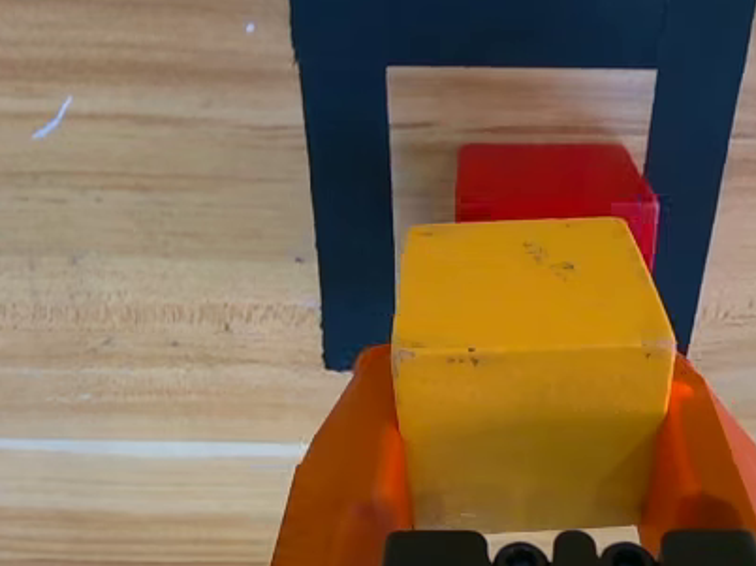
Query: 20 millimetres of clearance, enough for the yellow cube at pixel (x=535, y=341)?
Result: no
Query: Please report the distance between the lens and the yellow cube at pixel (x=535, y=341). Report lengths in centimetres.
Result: 11.1 centimetres
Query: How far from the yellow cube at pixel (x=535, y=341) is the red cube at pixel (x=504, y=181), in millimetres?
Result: 57 millimetres
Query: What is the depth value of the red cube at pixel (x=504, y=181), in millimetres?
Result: 156 millimetres
